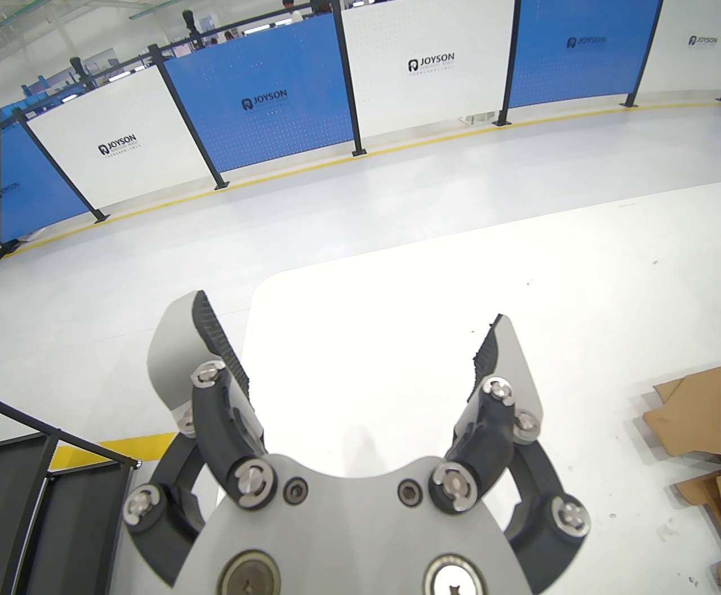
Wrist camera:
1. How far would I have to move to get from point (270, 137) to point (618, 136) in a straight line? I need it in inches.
about 122.8 in
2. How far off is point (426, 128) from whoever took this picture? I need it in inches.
about 106.7 in
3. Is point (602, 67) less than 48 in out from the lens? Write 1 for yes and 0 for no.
0
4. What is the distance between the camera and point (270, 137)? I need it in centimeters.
about 250.7 cm
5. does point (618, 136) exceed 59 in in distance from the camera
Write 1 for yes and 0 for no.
1
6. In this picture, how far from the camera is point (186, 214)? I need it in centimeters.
about 239.2 cm
